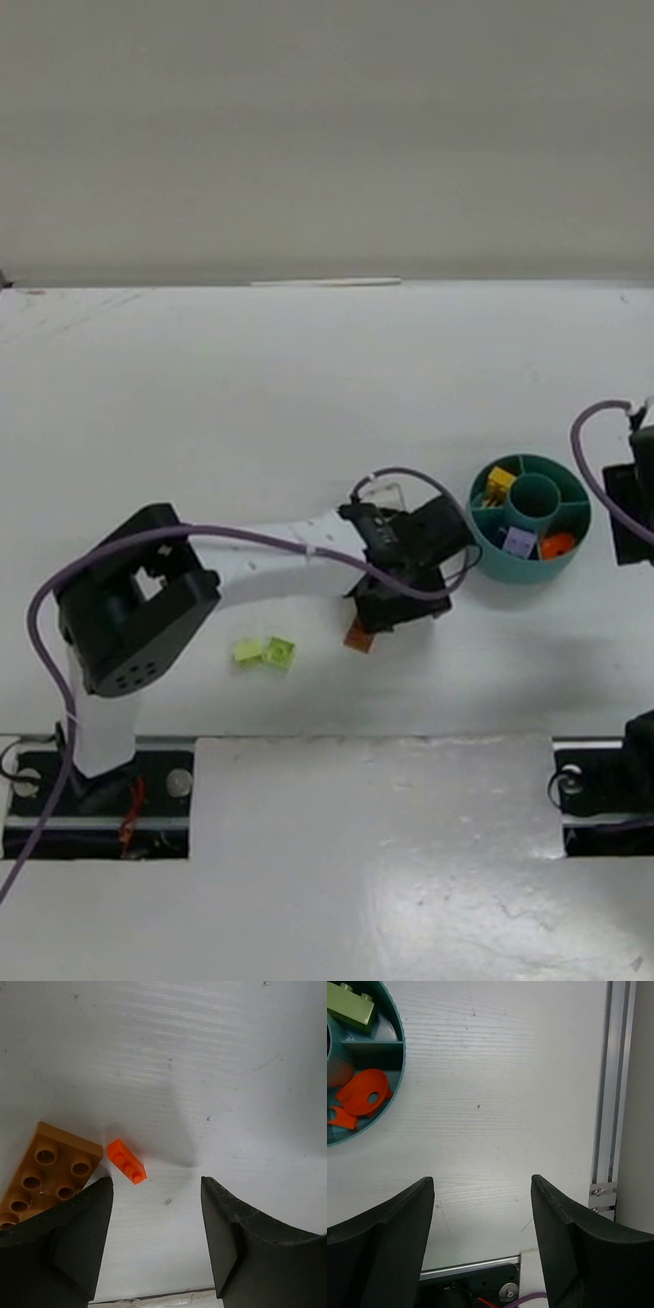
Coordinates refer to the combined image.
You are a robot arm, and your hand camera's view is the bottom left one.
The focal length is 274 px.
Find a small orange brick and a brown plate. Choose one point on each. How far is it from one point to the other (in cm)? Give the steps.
Small orange brick: pixel (127, 1161), depth ≈ 13.4 cm
Brown plate: pixel (45, 1173), depth ≈ 12.6 cm
Difference across the image ≈ 3.7 cm
Depth difference = 13.4 - 12.6 = 0.8 cm
Total distance = sqrt(difference across the image^2 + depth difference^2) = sqrt(3.7^2 + 0.8^2) = 3.8 cm
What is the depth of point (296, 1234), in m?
0.071
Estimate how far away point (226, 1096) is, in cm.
13.6
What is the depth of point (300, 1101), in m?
0.149
